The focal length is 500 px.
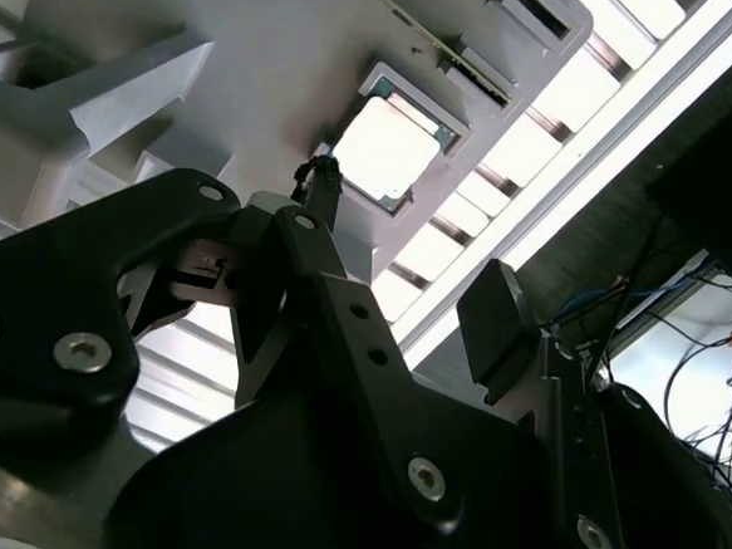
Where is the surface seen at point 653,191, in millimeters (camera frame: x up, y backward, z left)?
(195, -1142, -675)

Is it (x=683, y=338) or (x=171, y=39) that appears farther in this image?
(x=683, y=338)

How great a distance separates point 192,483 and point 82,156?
4.10 inches

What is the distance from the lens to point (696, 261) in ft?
3.218

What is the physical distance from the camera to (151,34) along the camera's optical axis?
0.764 feet

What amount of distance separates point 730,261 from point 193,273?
1.054m

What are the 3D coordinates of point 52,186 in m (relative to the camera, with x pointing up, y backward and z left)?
(0.022, -0.126, 0.080)

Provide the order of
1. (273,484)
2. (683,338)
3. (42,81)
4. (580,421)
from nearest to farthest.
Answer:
(273,484) → (580,421) → (42,81) → (683,338)

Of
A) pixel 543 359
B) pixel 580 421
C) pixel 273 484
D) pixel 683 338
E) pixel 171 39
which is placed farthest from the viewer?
pixel 683 338

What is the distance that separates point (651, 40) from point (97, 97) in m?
0.242

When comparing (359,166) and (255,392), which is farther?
(359,166)

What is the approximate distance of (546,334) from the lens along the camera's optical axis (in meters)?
0.127

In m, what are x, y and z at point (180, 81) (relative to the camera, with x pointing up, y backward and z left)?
(0.089, -0.227, 0.085)

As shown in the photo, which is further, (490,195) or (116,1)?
(490,195)

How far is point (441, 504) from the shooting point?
0.064 m

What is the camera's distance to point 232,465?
63 millimetres

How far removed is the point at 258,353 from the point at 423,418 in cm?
4.5

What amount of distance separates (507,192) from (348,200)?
0.091m

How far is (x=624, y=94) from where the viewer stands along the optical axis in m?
0.248

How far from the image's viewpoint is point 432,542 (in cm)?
6.2

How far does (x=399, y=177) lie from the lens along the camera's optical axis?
0.252 meters

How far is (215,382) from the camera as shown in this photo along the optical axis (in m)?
0.367

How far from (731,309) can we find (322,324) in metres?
1.414
